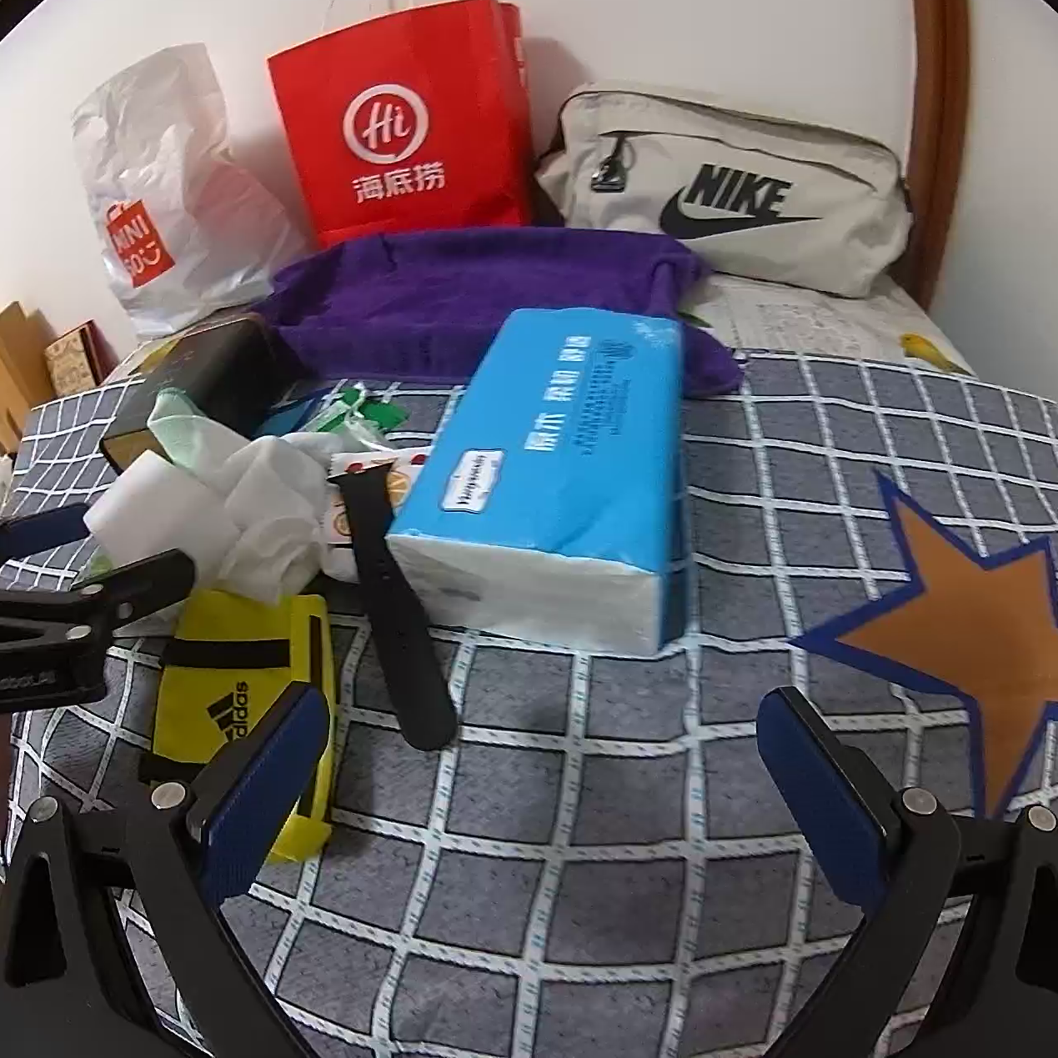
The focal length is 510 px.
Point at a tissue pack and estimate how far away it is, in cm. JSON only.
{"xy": [533, 525], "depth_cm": 15.3}
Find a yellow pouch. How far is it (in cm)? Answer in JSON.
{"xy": [232, 657], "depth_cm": 16.5}
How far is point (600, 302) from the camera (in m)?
0.352
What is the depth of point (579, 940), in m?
0.111
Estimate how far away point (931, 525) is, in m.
0.208
